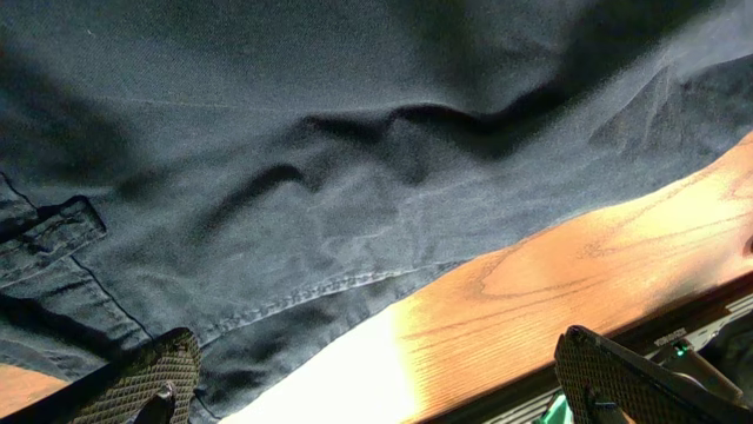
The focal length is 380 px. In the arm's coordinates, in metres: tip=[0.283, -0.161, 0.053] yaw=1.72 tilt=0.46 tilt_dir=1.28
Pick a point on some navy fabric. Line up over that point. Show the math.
Navy fabric: pixel (330, 153)
Where the gripper would land: (310, 214)
Error right in the image ~ 0.009 m
Error up in the image ~ 0.022 m
Image right, in the arm's axes = (cos(yaw), sin(yaw)) = (cos(1.72), sin(1.72)) = (-0.149, 0.989)
Image up, in the arm's axes = (-sin(yaw), cos(yaw)) = (-0.989, -0.149)
Move = error right * image right + error up * image up = 0.009 * (-0.149, 0.989) + 0.022 * (-0.989, -0.149) = (-0.023, 0.006) m
Goal = tip + move = (0.283, -0.161) + (-0.023, 0.006) = (0.260, -0.155) m
Distance to move = sqrt((-0.023)**2 + 0.006**2) = 0.024 m
Lined up before the move (within 0.02 m)? 0.024 >= 0.02, so no
